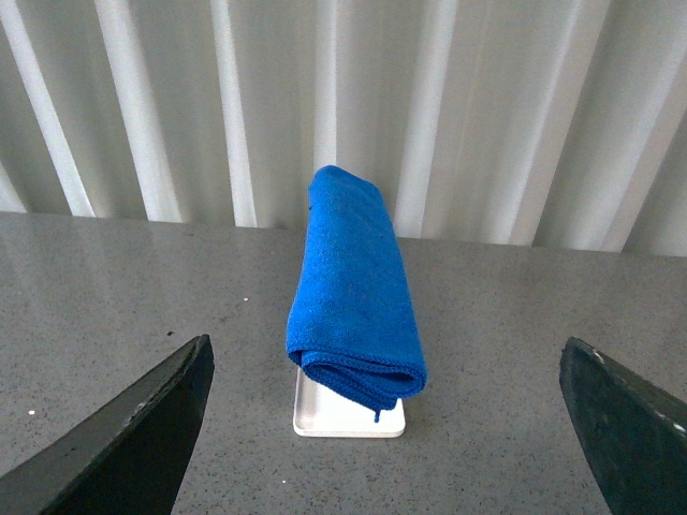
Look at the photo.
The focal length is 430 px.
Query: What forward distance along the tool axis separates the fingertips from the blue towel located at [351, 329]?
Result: The forward distance from the fingertips along the gripper's pointing direction to the blue towel located at [351, 329] is 16.9 centimetres.
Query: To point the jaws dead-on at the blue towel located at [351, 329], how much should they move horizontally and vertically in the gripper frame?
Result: Aligning the claw with the blue towel located at [351, 329] in the gripper frame takes 0.3 centimetres left and 12.8 centimetres down.
